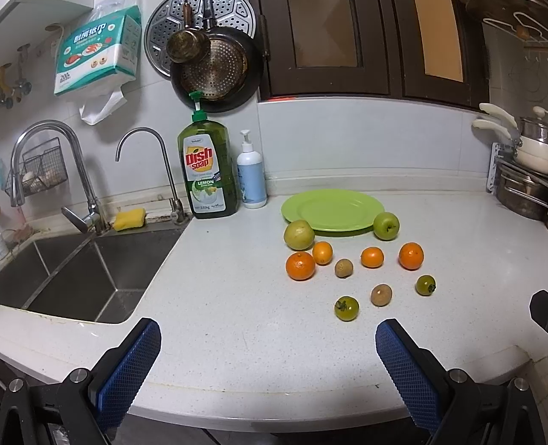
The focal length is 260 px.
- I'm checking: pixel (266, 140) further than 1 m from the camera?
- no
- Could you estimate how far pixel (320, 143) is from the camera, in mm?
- 647 mm
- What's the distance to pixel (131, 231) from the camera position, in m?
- 0.64 m
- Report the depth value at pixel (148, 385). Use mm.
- 220 mm
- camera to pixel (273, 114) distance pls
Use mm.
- 617 mm
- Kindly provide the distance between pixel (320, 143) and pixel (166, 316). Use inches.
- 21 in
